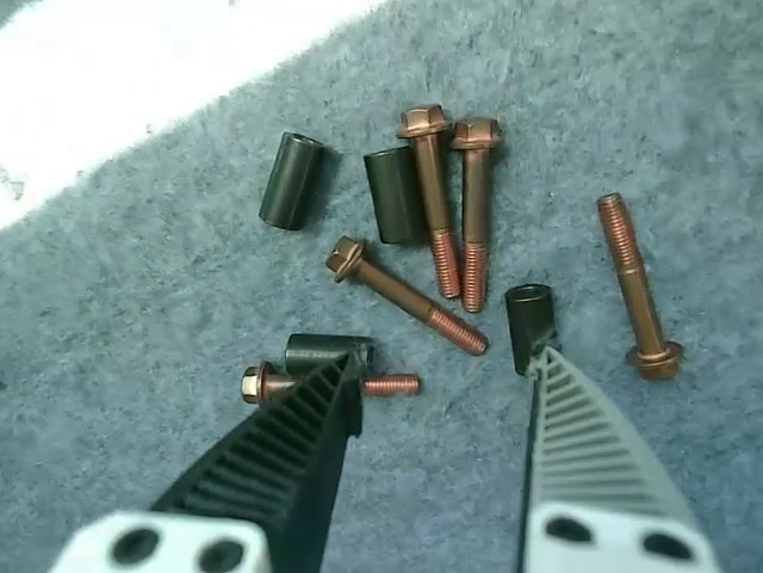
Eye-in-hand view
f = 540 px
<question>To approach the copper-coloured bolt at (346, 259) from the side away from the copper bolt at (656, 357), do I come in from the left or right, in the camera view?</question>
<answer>left</answer>
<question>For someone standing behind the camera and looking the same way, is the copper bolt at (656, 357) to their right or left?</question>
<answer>right</answer>
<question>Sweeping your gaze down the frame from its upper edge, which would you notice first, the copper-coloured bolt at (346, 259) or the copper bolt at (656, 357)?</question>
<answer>the copper-coloured bolt</answer>
